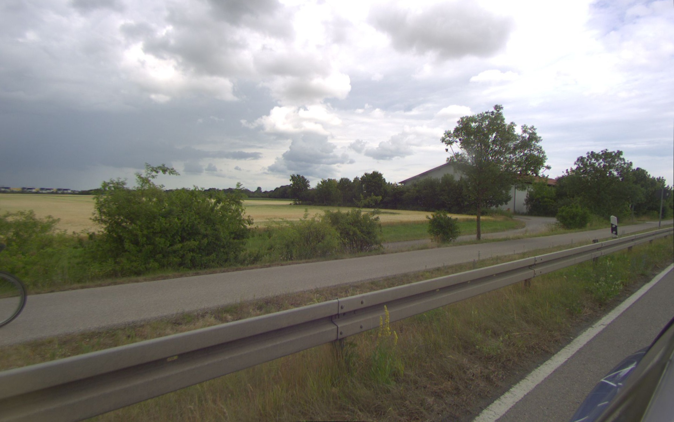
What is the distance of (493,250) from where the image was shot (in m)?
12.6

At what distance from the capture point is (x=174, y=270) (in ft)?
26.1

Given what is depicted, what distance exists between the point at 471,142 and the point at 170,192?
13.9m

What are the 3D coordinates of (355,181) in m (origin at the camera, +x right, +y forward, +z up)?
(5.34, 79.73, 5.56)

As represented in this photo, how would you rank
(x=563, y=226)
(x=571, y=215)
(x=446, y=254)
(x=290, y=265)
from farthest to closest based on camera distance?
(x=571, y=215) → (x=563, y=226) → (x=446, y=254) → (x=290, y=265)

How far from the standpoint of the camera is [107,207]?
7.80 meters

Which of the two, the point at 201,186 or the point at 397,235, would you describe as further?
the point at 397,235

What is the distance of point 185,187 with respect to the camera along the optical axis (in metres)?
9.60

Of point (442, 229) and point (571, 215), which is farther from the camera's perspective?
point (571, 215)

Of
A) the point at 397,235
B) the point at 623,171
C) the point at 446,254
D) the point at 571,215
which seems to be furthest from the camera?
the point at 623,171

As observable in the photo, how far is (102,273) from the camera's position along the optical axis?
7.42 m

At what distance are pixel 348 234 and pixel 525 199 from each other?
64818 mm

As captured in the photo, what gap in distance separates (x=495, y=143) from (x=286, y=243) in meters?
12.0

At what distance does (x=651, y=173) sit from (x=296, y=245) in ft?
232

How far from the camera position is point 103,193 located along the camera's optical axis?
848cm

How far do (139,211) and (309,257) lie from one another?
5001mm

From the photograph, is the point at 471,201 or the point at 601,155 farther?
the point at 471,201

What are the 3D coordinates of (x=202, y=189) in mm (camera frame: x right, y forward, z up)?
(-3736, 10003, 481)

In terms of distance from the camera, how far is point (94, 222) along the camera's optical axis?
26.8ft

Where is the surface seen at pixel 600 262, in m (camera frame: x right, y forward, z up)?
(5.70, 7.41, -1.13)

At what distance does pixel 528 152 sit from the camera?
17.6m

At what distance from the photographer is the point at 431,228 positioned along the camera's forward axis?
17.2 metres

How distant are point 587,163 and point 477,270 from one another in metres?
42.8
